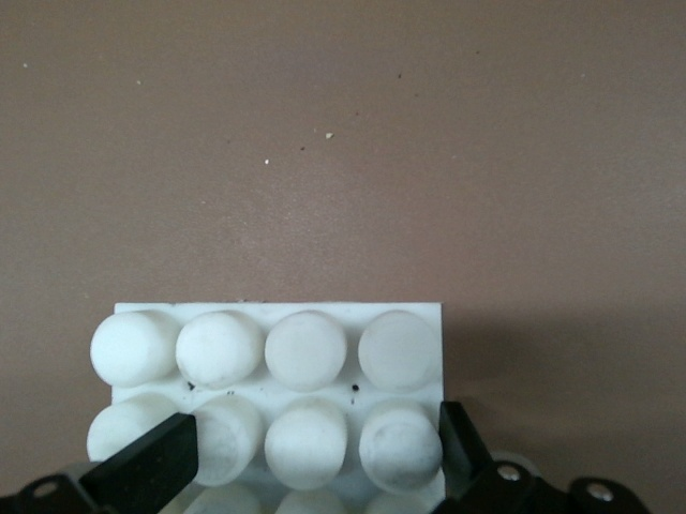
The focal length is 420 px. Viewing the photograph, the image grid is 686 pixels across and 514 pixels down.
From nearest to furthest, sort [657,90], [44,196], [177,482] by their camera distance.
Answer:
[177,482] < [657,90] < [44,196]

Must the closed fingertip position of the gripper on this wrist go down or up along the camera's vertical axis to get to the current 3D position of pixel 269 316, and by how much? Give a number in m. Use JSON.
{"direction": "up", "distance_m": 0.038}

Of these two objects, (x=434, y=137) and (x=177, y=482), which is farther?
(x=434, y=137)

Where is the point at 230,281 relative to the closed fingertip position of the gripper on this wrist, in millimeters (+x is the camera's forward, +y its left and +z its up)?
(4, 36, 51)

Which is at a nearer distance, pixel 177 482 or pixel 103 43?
pixel 177 482

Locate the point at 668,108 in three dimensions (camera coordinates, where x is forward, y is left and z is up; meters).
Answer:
(0.158, -0.124, 0.058)

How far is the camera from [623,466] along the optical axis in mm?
148

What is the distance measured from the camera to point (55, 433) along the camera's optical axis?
0.169 meters

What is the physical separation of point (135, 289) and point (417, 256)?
0.116 meters

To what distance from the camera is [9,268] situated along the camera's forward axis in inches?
6.99

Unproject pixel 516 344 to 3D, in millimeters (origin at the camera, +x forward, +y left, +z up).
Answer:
(156, -64, -32)

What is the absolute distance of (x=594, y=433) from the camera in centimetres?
15.0

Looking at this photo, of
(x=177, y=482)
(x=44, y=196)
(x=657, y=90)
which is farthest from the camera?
(x=44, y=196)

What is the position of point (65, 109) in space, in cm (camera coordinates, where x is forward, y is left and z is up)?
(18.2, 12.4, 6.6)

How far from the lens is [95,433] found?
13.8 centimetres

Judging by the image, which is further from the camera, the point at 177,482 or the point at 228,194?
the point at 228,194

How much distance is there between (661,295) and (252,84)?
18.1 centimetres

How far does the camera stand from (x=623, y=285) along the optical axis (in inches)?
6.05

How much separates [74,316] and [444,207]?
6.27 inches

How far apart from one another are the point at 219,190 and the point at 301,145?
39 millimetres

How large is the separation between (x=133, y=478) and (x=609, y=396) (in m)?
0.159

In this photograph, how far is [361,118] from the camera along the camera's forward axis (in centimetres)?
16.9

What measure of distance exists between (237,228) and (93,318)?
72mm

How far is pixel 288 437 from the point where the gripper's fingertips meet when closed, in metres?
0.030

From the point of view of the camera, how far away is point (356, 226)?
16.5 cm

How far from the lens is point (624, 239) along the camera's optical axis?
0.508 feet

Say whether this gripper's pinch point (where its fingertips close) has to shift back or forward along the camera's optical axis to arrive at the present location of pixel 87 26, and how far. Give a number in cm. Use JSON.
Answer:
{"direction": "forward", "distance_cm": 2.0}
